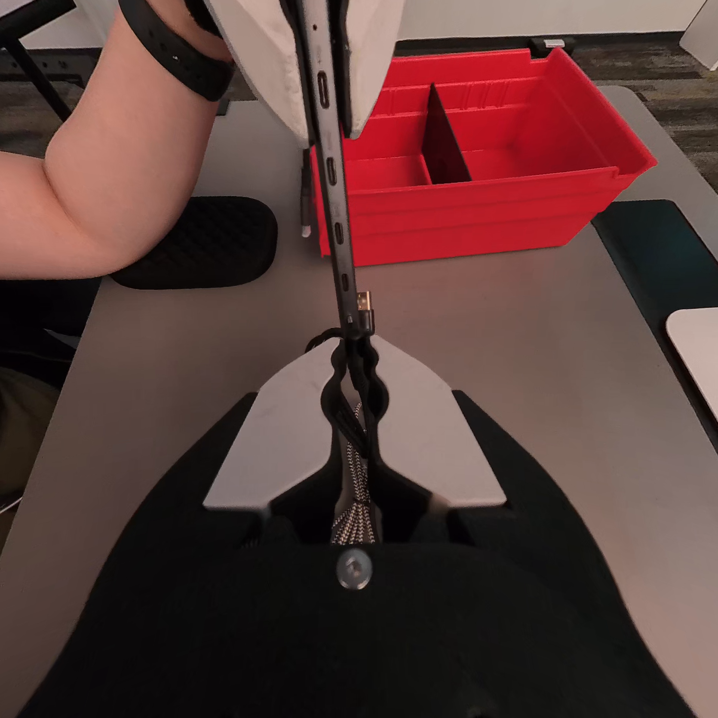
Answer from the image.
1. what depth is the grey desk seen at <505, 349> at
29.9 centimeters
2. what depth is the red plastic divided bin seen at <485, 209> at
27.9 centimeters
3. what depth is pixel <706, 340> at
29.8 centimeters
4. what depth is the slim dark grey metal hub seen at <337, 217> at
10.9 centimeters
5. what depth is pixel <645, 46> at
213.6 centimeters
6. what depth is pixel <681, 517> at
23.6 centimeters
